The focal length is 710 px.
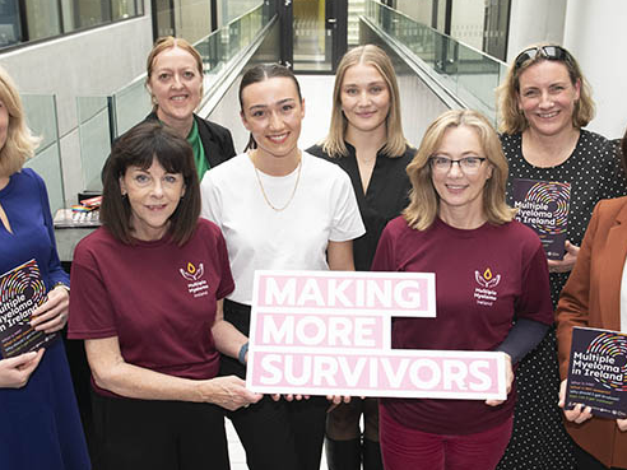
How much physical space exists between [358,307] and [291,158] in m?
0.57

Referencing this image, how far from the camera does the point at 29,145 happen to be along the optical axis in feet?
6.90

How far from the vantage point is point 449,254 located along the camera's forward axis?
206 centimetres

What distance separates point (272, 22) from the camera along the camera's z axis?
47.0ft

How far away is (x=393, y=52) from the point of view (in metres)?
10.8

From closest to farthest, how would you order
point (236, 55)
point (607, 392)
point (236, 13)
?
point (607, 392) → point (236, 55) → point (236, 13)

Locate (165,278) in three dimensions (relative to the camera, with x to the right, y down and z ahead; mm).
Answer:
(-411, 120, 1968)

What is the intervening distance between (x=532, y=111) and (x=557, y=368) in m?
0.93

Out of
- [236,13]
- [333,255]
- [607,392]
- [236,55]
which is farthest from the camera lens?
[236,13]

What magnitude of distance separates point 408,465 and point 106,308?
1006mm

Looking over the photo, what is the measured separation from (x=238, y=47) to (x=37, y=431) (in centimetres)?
833

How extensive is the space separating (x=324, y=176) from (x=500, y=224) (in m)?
0.58

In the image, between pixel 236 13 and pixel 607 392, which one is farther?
pixel 236 13

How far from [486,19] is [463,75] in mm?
9460

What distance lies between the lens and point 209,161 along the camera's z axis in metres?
3.38

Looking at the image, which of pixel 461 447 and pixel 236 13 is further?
pixel 236 13

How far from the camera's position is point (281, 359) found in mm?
1937

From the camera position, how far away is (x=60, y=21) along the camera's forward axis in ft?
31.9

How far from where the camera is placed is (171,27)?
604 inches

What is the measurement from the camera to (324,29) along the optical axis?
15.8m

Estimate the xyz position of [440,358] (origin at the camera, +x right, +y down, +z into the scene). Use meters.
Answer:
(0.35, 0.34, 1.93)

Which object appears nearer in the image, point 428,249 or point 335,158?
point 428,249

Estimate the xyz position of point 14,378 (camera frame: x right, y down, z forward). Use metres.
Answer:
(-0.82, 0.39, 1.97)
